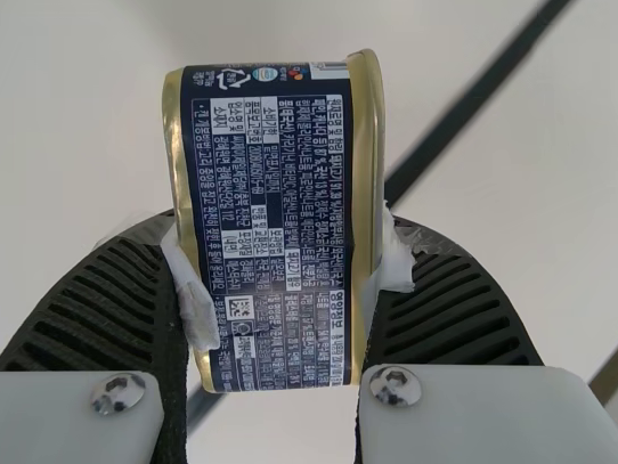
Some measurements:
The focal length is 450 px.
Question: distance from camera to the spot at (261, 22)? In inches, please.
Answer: 8.9

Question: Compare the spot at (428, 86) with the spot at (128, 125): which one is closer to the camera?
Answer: spot at (128, 125)

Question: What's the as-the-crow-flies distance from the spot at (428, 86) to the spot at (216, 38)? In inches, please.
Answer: 5.1

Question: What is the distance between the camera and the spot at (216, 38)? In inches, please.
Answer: 8.7

